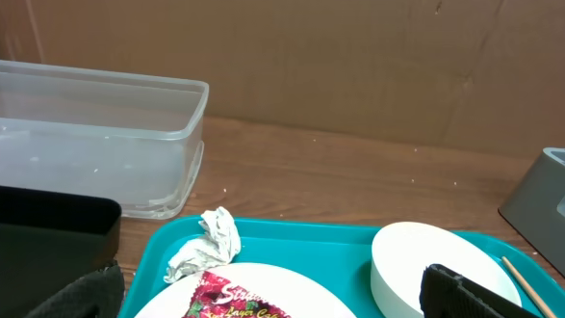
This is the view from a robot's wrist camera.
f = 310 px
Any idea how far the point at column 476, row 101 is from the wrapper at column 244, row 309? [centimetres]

They're about 58.7 cm apart.

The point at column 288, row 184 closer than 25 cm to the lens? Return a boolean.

False

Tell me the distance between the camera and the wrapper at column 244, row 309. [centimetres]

The camera is 20.5 cm from the wrapper at column 244, row 309.

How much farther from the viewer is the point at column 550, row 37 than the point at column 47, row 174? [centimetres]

Looks like 21.8 cm.

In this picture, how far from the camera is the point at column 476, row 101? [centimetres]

Depth: 59.3 cm.

